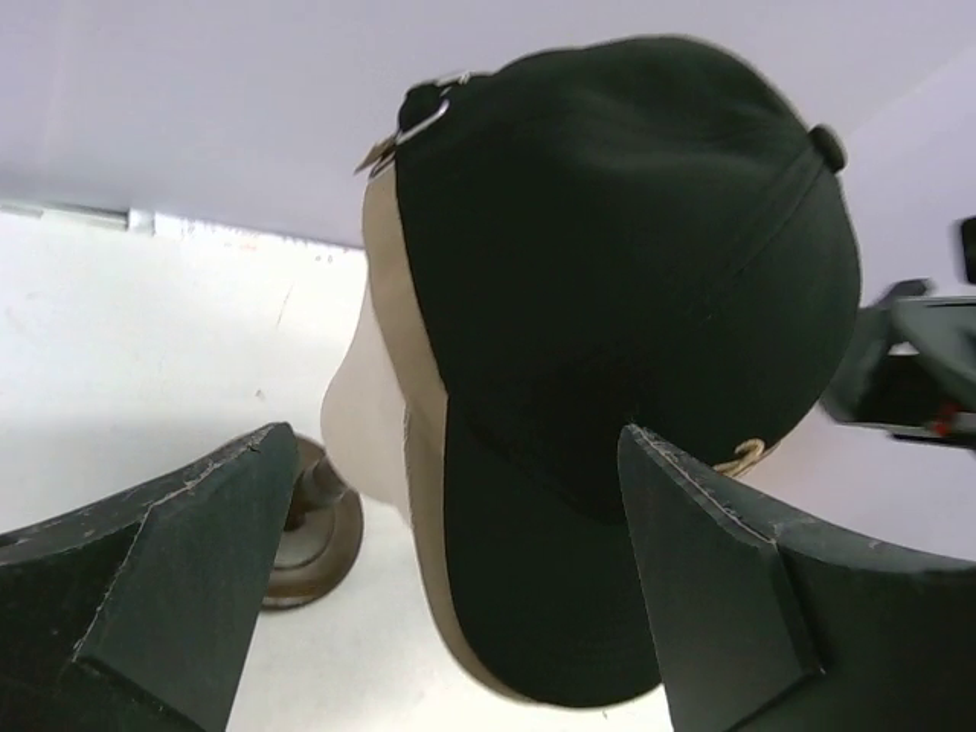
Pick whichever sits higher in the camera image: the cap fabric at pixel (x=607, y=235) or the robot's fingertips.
the cap fabric at pixel (x=607, y=235)
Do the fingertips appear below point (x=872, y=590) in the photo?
no
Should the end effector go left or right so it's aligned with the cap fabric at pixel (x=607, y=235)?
right
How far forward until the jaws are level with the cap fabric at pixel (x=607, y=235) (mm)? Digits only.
62
